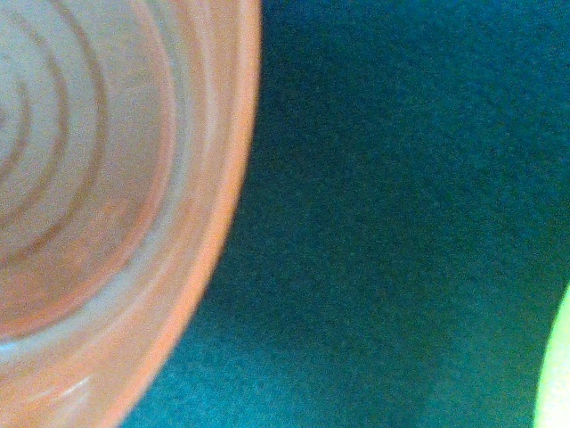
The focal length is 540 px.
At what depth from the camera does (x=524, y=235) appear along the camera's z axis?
0.324ft

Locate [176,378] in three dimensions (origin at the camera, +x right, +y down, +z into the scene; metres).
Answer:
(-0.020, 0.030, 0.101)

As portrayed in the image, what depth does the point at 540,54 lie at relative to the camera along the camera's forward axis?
0.322ft

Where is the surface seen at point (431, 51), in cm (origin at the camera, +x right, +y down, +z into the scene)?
(2.6, -3.0, 9.9)

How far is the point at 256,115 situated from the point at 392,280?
3.9 centimetres

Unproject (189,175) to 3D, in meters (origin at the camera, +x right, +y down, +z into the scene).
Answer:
(-0.018, -0.007, 0.098)

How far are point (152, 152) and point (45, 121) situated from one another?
0.02m

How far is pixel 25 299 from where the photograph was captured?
100 millimetres

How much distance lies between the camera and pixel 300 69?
3.90 inches

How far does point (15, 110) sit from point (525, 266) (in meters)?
0.10

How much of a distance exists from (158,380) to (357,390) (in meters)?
0.04

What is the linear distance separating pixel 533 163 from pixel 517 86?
0.55 inches

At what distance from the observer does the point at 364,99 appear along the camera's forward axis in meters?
0.10

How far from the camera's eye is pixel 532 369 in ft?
0.33

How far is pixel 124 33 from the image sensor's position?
0.10 meters

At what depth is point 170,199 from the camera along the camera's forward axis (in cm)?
9.8

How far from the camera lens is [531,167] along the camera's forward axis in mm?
98
